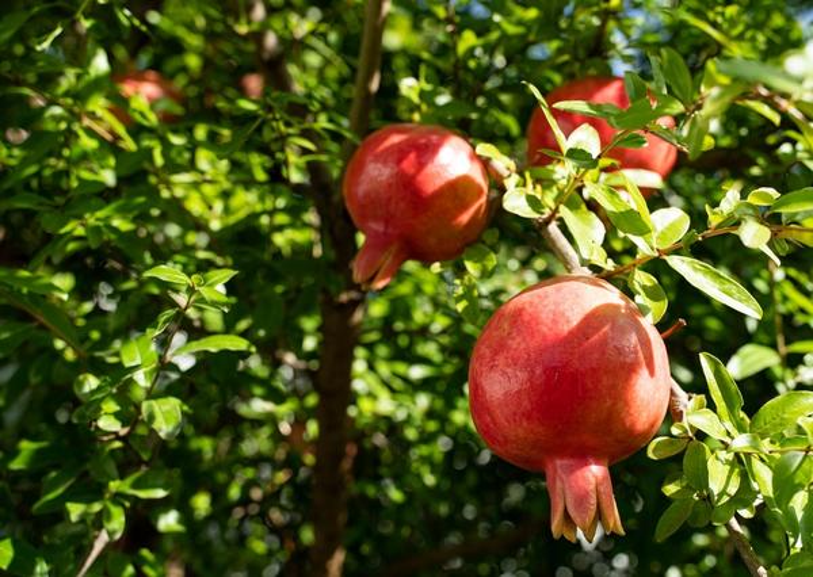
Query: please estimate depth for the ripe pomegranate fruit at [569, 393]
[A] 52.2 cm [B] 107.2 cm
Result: A
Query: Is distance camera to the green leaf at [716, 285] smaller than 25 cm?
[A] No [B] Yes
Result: A
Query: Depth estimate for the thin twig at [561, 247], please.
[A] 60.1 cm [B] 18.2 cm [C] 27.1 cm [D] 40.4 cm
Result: A
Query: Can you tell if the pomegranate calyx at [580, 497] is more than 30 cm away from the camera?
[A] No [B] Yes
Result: B
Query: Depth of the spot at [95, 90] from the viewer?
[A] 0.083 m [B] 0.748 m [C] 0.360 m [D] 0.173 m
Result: B
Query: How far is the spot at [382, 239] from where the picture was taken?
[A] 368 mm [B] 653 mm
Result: B
